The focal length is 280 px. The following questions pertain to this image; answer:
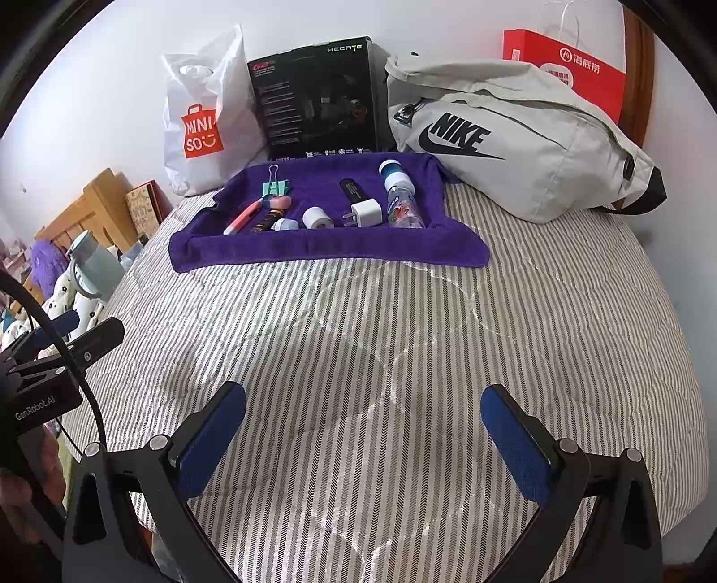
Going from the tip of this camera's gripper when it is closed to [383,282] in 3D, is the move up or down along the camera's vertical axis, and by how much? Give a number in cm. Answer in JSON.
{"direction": "up", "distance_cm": 5.9}

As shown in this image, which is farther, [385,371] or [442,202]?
[442,202]

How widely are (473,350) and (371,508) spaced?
15.1cm

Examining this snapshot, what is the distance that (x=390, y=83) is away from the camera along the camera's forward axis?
322mm

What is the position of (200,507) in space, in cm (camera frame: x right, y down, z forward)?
(-13.5, 16.7, 15.1)

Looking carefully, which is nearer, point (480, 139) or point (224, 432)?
point (224, 432)

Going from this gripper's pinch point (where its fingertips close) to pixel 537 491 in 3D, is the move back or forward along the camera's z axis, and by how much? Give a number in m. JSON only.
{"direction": "back", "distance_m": 0.073}

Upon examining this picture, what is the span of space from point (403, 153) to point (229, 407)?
0.414 metres

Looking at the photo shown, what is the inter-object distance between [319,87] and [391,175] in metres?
0.221

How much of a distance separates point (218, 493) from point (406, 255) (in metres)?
0.285

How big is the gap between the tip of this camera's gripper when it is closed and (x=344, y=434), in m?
0.086

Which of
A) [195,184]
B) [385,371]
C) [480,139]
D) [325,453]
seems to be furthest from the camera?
[195,184]

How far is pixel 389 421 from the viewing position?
0.630ft

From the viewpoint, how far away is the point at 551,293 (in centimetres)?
24.4

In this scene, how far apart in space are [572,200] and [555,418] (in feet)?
0.900

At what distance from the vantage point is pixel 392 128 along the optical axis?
15.98 inches

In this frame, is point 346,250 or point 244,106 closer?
point 346,250

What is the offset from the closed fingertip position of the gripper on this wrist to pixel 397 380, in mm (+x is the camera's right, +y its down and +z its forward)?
(25, 23, 82)

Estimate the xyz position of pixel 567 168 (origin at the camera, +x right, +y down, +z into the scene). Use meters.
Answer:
(0.235, -0.158, 0.225)

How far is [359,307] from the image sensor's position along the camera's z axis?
0.259 meters

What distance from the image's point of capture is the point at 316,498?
0.160 m

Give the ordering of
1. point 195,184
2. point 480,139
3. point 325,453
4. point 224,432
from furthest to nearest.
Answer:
point 195,184 > point 480,139 > point 325,453 > point 224,432

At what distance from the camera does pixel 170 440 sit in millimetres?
63

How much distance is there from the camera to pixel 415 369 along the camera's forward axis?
216mm

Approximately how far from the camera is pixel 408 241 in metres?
0.268

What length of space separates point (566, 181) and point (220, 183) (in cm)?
57.7

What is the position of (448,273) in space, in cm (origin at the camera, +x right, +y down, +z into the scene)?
(8.6, -3.2, 27.1)
